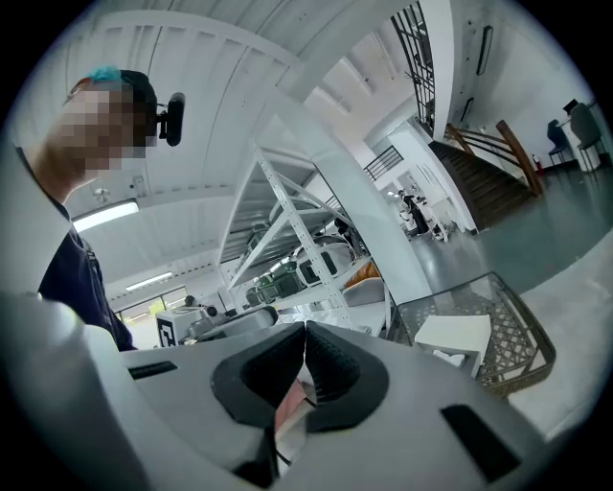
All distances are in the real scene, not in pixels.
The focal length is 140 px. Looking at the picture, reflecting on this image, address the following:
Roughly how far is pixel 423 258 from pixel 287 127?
282.6 cm

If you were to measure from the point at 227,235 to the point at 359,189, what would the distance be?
48.28 inches

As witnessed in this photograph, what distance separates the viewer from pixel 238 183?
1857 millimetres

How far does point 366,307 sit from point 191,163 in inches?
92.23

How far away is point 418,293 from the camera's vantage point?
2.548 ft

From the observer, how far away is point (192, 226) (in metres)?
2.25

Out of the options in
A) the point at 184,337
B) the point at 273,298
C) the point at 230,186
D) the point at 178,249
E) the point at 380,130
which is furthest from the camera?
the point at 380,130

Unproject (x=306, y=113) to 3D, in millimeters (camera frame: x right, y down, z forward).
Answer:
(-6, -993, 870)

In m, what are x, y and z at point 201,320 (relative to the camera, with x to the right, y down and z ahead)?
(-0.178, 0.127, 0.195)

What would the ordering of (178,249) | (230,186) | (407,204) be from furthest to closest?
(407,204)
(178,249)
(230,186)

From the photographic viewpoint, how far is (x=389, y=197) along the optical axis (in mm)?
4779

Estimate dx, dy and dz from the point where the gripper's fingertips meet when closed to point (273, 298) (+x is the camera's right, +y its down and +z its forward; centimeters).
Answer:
(-28.1, 39.4, 105.1)

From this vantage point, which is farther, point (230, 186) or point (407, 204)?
point (407, 204)

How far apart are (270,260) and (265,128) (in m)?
1.39

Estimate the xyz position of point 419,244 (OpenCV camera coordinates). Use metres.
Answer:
(2.717, -0.034, 3.035)

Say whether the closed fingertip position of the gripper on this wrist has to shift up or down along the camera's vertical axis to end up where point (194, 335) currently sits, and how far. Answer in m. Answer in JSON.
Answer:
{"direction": "down", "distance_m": 0.090}

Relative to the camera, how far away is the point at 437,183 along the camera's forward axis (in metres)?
2.21

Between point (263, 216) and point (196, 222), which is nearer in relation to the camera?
point (263, 216)

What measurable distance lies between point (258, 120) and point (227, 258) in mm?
1766

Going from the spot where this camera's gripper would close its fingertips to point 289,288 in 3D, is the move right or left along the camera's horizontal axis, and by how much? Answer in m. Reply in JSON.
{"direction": "left", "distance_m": 0.124}

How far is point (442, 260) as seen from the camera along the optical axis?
1.72m

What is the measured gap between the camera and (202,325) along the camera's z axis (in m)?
0.19

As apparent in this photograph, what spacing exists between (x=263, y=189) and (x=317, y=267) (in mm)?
751

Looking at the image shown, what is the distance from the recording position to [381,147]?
176.87 inches

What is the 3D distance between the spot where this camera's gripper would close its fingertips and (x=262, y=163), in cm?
79.2

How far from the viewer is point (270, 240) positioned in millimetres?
807

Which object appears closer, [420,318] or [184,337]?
[184,337]
